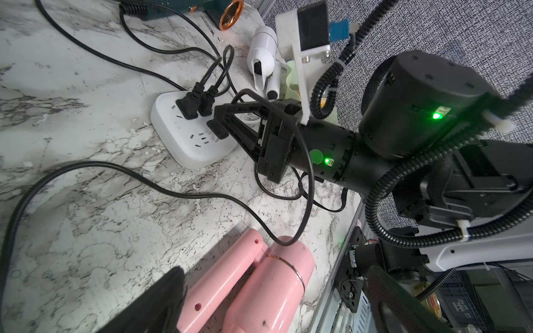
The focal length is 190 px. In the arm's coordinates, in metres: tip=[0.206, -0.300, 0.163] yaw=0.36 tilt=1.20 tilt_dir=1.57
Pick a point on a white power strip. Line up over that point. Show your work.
White power strip: at (195, 147)
Where the gripper would land: (171, 289)
Error right in the picture: about -0.022 m, ignoring height (the point only appears right of the landing spot because of the viewpoint)
Error up in the picture: about 0.142 m
Picture right, in the arm's axes = (cos(yaw), sin(yaw)) = (cos(0.36), sin(0.36)) = (0.936, 0.352)
Picture up, in the arm's axes = (-sin(yaw), cos(yaw)) = (-0.352, 0.936)
Move = error right * picture right + error up * picture up = -0.022 * (0.936, 0.352) + 0.142 * (-0.352, 0.936) = (-0.071, 0.125) m
Goal = tip + move = (0.206, -0.300) + (-0.071, 0.125) = (0.135, -0.175) m
Length of the move = sqrt((-0.071)^2 + 0.125^2) = 0.144 m
Already lined up (within 0.02 m)? 0.144 >= 0.02, so no
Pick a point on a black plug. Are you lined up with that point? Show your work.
Black plug: at (208, 96)
Where the gripper would land: (171, 289)
Error right in the picture: about -0.031 m, ignoring height (the point only appears right of the landing spot because of the viewpoint)
Error up in the picture: about 0.203 m
Picture right, in the arm's axes = (cos(yaw), sin(yaw)) = (cos(0.36), sin(0.36)) = (0.936, 0.352)
Picture up, in the arm's axes = (-sin(yaw), cos(yaw)) = (-0.352, 0.936)
Move = error right * picture right + error up * picture up = -0.031 * (0.936, 0.352) + 0.203 * (-0.352, 0.936) = (-0.100, 0.179) m
Goal = tip + move = (0.206, -0.300) + (-0.100, 0.179) = (0.106, -0.121) m
Length of the move = sqrt((-0.100)^2 + 0.179^2) = 0.205 m
Lined up (within 0.02 m)? 0.205 >= 0.02, so no
